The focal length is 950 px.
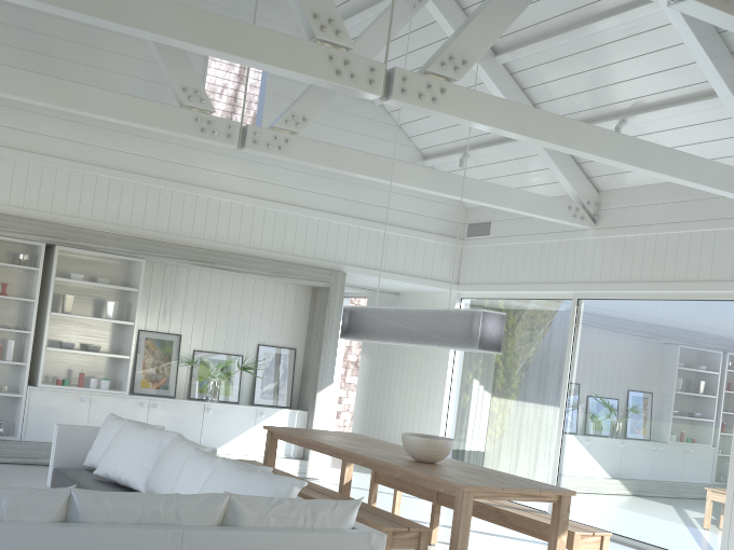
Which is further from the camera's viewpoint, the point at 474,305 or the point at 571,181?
the point at 474,305

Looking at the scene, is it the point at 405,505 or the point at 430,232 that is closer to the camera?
the point at 405,505

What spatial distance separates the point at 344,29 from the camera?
5.88 m

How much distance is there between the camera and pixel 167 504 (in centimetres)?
426

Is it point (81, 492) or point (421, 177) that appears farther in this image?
point (421, 177)

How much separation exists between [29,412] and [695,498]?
6.38 m

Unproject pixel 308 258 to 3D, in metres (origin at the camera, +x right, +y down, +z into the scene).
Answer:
(-0.67, -0.19, 10.88)

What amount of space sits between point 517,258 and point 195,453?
5803mm

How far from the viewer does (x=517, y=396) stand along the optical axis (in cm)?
1077

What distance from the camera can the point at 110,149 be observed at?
976 centimetres

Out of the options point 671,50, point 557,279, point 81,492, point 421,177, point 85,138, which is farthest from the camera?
point 557,279

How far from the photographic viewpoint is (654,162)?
720 cm

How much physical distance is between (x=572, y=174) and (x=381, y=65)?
4359mm

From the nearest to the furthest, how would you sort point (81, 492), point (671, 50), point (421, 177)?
point (81, 492)
point (671, 50)
point (421, 177)

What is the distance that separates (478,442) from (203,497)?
23.7 ft

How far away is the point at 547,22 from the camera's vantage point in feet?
28.4

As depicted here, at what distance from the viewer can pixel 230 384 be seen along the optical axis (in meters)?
10.7

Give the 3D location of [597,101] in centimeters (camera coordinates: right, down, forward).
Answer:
(213, -160, 905)

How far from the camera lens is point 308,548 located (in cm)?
452

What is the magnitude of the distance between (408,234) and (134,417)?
12.9 feet

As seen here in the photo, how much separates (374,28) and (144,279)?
12.2 ft

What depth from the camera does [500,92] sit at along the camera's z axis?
9422mm

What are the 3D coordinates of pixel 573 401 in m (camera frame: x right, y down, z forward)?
(2.14, 1.32, 9.94)
